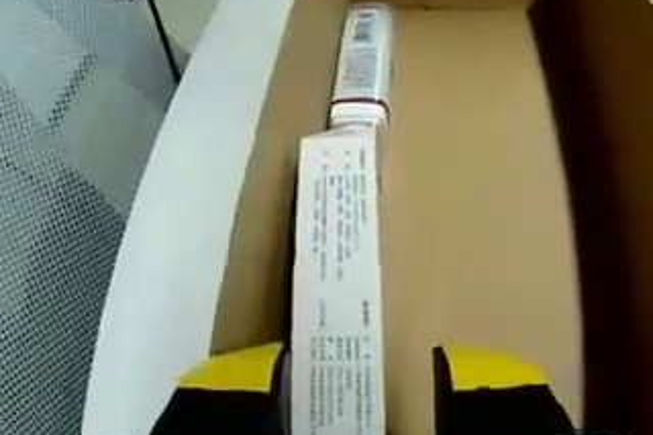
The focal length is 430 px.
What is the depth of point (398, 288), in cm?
18.5
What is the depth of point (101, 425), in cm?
16.1
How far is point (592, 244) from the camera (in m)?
0.181
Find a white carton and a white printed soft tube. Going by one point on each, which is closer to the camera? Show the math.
White carton: pixel (339, 397), depth ~ 11.0 cm
White printed soft tube: pixel (362, 90), depth ~ 21.2 cm
Comparison: 11.0 < 21.2
Answer: white carton
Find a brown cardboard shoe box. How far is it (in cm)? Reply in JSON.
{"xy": [615, 192], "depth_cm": 17.6}
